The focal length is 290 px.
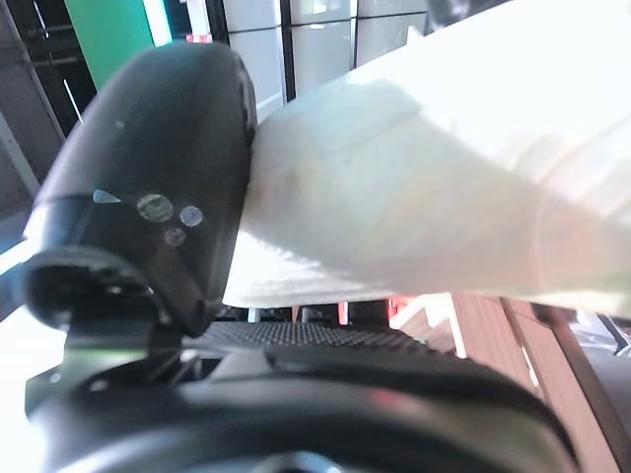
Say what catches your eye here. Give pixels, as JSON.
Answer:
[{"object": "pale stalk", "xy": [444, 177]}]

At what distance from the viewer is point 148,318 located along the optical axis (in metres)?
0.053

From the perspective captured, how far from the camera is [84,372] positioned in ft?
0.165
